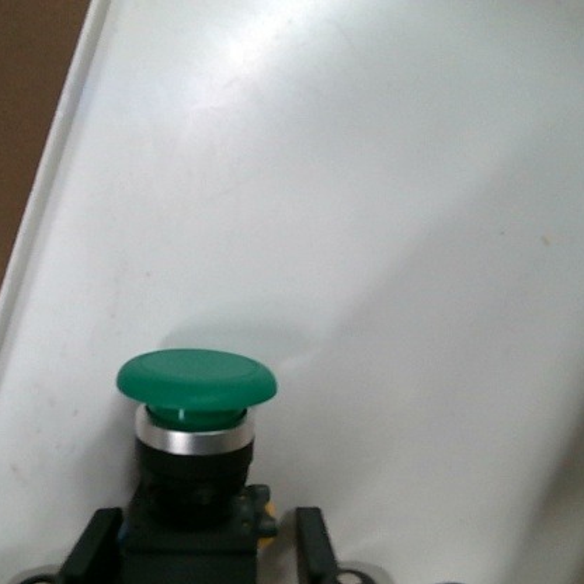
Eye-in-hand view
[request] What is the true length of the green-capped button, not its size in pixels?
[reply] Best guess, 3.5 centimeters.
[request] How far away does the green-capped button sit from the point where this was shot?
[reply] Looks like 11.8 centimeters.
